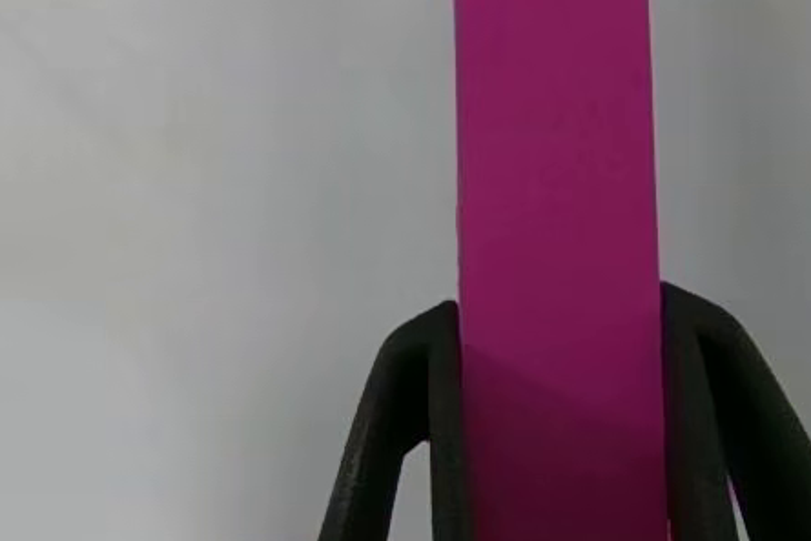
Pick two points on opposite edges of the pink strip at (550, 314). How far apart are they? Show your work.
True size: about 2.1 cm
Edges: (461, 318), (661, 310)
Size in the image = sqrt((661 - 461)^2 + (318 - 310)^2) = 200 px
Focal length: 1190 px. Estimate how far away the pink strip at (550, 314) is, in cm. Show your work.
Depth = focal length * true size / size in the image = 1190 * 2.1 / 200 = 12.5 cm
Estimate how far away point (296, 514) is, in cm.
17.1
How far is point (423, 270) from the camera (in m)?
0.175
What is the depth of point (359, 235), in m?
0.176
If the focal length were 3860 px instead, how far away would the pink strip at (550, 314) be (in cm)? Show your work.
Depth = focal length * true size / size in the image = 3860 * 2.1 / 200 = 40.5 cm
